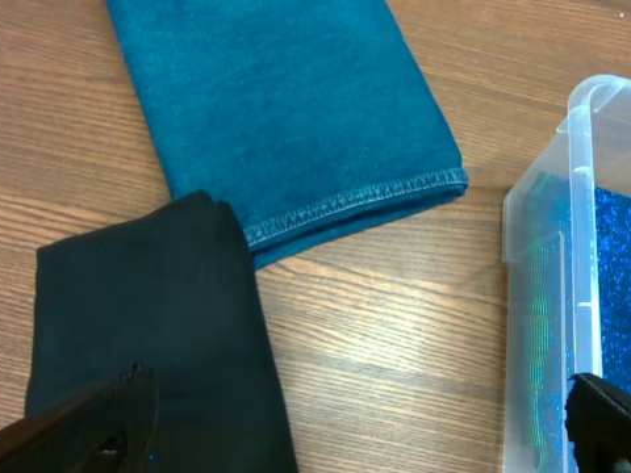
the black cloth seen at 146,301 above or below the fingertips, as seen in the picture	above
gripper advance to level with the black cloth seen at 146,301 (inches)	5.7
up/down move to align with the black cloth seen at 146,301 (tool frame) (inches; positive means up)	-3.1
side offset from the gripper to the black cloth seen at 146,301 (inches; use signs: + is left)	5.1
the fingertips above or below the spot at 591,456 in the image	above
